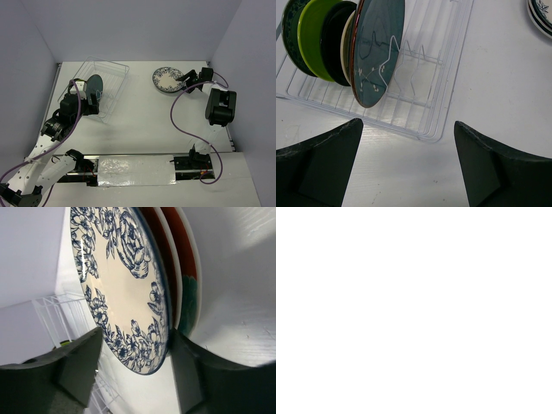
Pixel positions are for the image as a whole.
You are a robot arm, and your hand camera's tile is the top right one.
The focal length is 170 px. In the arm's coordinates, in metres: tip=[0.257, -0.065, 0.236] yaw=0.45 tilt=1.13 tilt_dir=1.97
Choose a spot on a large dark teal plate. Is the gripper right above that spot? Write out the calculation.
Large dark teal plate: at (377, 47)
Going straight down, the gripper lands at: (400, 137)
Error right in the picture ≈ -0.042 m
Error up in the picture ≈ 0.128 m
Picture right, in the arm's axes = (cos(yaw), sin(yaw)) = (cos(0.45), sin(0.45)) = (0.900, 0.435)
Picture up, in the arm's axes = (-sin(yaw), cos(yaw)) = (-0.435, 0.900)
Move = error right · picture right + error up · picture up = -0.042 · (0.900, 0.435) + 0.128 · (-0.435, 0.900) = (-0.093, 0.097) m
New position = tip + move = (0.257, -0.065) + (-0.093, 0.097) = (0.164, 0.032) m
Length of the move = √((-0.093)² + 0.097²) = 0.134 m
Lined up (within 0.02 m)? 0.134 ≥ 0.02, so no
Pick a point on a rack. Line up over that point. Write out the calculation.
Rack: at (440, 99)
Going straight down, the gripper lands at: (400, 137)
Error right in the picture ≈ 0.089 m
Error up in the picture ≈ 0.088 m
Picture right, in the arm's axes = (cos(yaw), sin(yaw)) = (cos(0.45), sin(0.45)) = (0.900, 0.435)
Picture up, in the arm's axes = (-sin(yaw), cos(yaw)) = (-0.435, 0.900)
Move = error right · picture right + error up · picture up = 0.089 · (0.900, 0.435) + 0.088 · (-0.435, 0.900) = (0.042, 0.118) m
New position = tip + move = (0.257, -0.065) + (0.042, 0.118) = (0.299, 0.053) m
Length of the move = √(0.042² + 0.118²) = 0.125 m
Lined up already (within 0.02 m)? 0.125 ≥ 0.02, so no
